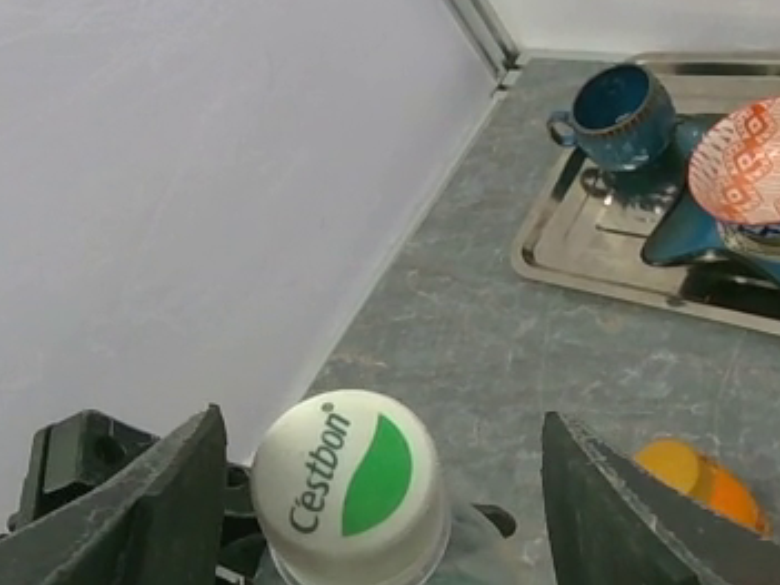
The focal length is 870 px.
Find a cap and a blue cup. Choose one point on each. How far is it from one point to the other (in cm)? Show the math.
Cap: at (347, 499), depth ≈ 14.2 cm
Blue cup: at (618, 121), depth ≈ 77.2 cm
Offset across the image ≈ 28.7 cm
Depth offset = 77.2 - 14.2 = 63.0 cm
Total distance = √(offset across the image² + depth offset²) = √(28.7² + 63.0²) = 69.2 cm
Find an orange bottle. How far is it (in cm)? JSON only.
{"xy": [670, 459], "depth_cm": 48.1}
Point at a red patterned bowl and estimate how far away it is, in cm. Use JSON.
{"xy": [772, 170], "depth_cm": 65.6}
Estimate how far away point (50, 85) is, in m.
0.690
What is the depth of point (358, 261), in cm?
94.5
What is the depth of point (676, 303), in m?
0.668
